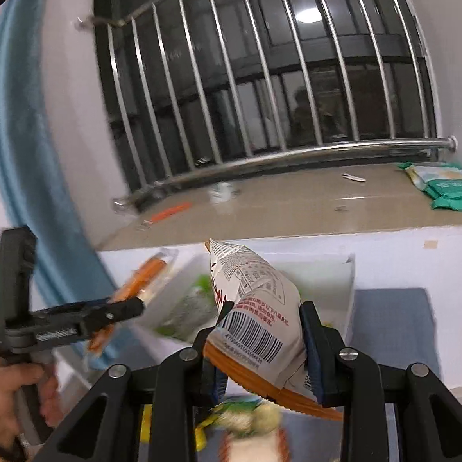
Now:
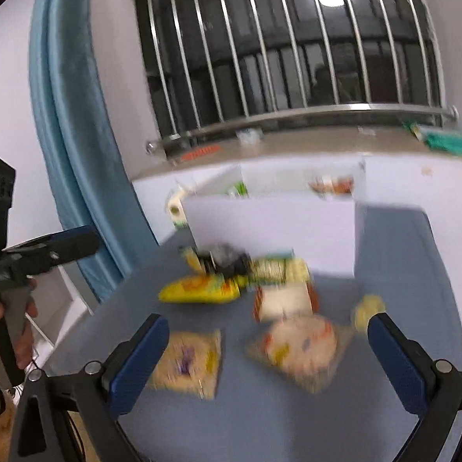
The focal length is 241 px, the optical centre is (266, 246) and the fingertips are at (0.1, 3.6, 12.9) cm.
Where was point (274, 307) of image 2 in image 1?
[241, 460]
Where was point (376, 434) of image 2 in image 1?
out of view
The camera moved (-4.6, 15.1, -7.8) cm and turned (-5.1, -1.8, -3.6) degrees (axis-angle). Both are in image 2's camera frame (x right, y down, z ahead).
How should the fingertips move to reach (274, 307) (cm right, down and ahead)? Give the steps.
Same point in image 1: (241, 460)
Lens distortion: too large to triangulate
Estimated depth ≈ 29.2 cm
Right of the camera ≈ 1.0 cm
Down from the camera ≈ 7.6 cm
Offset = (right, down, depth) - fingertips = (1.0, 7.6, 29.2) - (0.1, 3.6, 12.9) = (0.9, 4.0, 16.3) cm
Would closing now pinch that exact spot? no
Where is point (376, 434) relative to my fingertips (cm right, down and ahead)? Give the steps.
Same point in image 1: out of view, so can't triangulate
Estimated depth ≈ 14.9 cm
Right of the camera ≈ 9.8 cm
Down from the camera ≈ 16.9 cm
Offset = (right, down, depth) - fingertips = (9.8, 16.9, 14.9) - (0.1, 3.6, 12.9) = (9.7, 13.3, 2.0) cm
Would closing now pinch that exact spot? no
